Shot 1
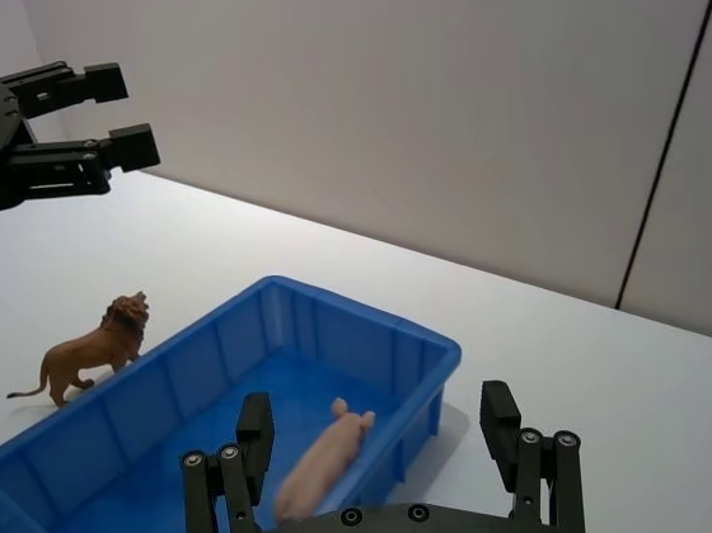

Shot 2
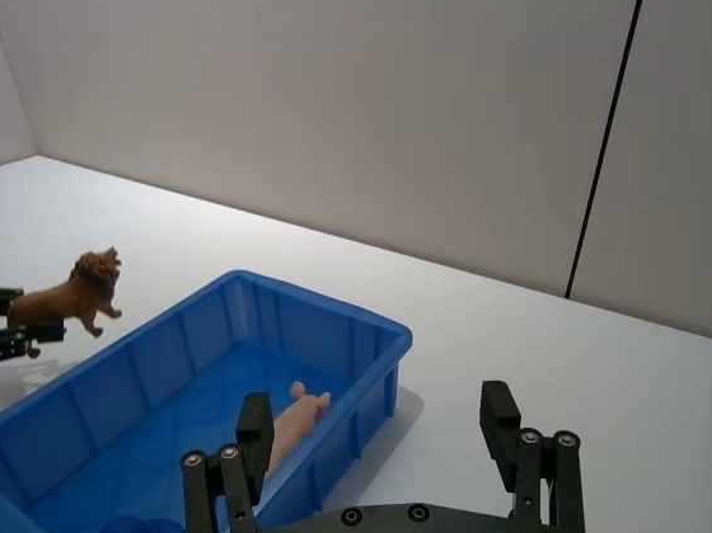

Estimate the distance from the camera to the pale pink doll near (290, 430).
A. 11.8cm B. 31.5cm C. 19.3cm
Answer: B.
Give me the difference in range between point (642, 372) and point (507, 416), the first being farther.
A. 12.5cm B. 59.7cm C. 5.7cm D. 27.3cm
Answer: D.
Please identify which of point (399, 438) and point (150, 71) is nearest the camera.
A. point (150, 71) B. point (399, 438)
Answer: B.
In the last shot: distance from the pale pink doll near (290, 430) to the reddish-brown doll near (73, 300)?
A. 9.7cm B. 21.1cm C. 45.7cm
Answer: B.
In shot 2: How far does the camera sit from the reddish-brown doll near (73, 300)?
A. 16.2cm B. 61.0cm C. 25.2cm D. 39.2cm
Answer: D.
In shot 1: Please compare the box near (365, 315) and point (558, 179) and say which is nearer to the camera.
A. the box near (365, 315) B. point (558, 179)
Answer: A.
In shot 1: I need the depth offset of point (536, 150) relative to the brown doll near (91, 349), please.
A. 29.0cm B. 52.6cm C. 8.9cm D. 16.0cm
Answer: C.
